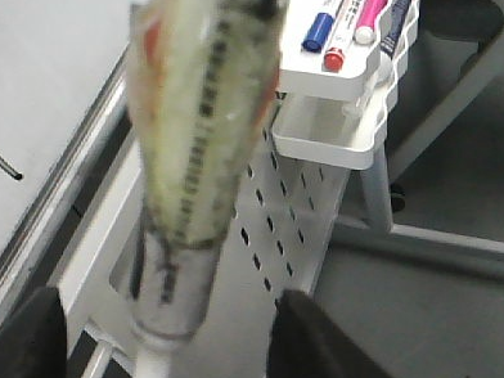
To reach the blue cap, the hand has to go right.
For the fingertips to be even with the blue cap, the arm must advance 390 millimetres.
